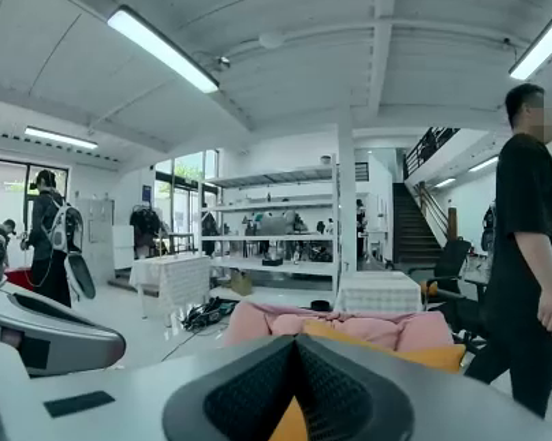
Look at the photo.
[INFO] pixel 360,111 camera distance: 2.60m
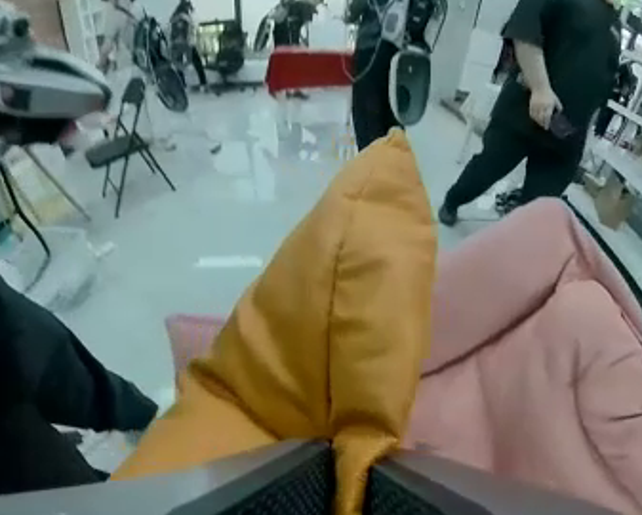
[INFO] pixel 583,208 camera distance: 1.82m
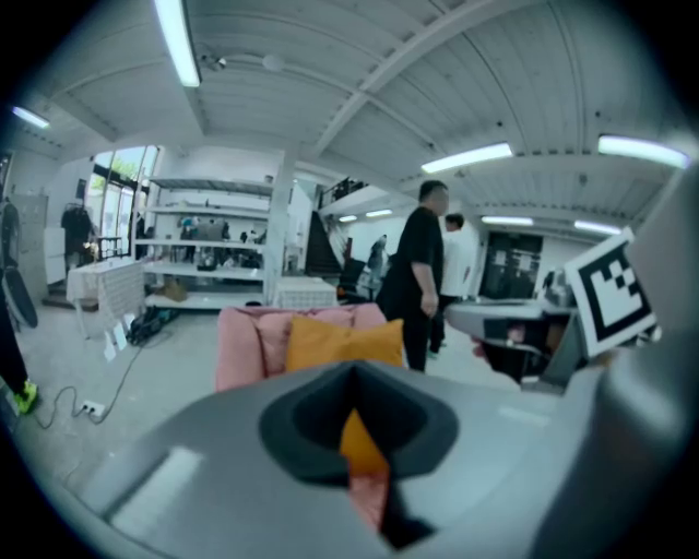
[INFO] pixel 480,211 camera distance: 3.39m
